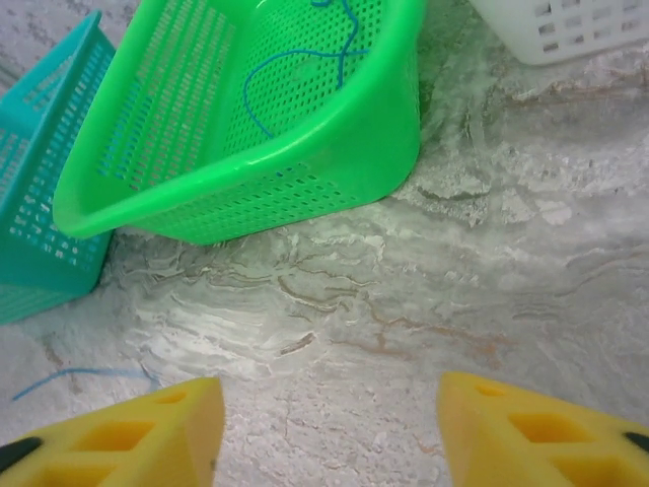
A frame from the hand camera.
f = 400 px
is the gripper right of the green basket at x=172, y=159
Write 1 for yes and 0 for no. 1
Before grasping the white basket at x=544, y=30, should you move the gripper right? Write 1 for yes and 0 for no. 1
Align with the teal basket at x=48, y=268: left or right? left
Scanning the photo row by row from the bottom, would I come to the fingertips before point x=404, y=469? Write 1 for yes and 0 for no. 0
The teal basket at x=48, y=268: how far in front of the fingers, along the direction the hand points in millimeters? 229
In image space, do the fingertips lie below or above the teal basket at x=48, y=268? below
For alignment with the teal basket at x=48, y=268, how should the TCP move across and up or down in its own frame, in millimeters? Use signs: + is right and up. (-240, -92)
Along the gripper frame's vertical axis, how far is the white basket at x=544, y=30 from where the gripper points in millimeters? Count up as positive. +84
